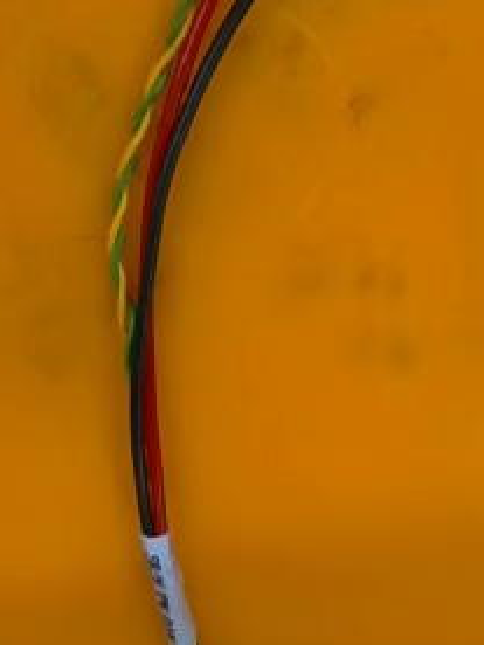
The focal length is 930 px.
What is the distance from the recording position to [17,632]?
14.8 centimetres

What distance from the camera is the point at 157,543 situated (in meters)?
0.140

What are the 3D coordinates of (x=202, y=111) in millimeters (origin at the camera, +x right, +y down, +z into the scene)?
(-5, -27, 119)

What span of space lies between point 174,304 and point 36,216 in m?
0.023

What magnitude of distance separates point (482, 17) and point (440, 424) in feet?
0.187

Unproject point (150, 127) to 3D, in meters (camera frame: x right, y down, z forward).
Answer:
(-0.012, -0.025, 0.119)

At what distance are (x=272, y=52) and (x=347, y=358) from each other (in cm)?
4.4

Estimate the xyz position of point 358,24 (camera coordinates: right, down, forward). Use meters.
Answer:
(0.014, -0.037, 0.117)

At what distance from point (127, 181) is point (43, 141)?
0.012 metres

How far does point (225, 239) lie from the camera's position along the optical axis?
12.6 centimetres

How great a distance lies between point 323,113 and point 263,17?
15mm

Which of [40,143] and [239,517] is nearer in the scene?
[40,143]

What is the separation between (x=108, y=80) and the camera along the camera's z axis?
11.7 cm

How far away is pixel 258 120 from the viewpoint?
0.395 feet

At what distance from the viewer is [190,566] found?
0.146 m

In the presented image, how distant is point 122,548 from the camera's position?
5.66 inches

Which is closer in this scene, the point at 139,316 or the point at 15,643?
the point at 139,316

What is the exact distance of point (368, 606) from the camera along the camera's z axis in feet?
0.497

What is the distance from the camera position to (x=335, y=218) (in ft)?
0.414

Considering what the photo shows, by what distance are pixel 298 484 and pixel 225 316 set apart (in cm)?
3.0

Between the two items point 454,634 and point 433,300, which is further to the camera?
point 454,634
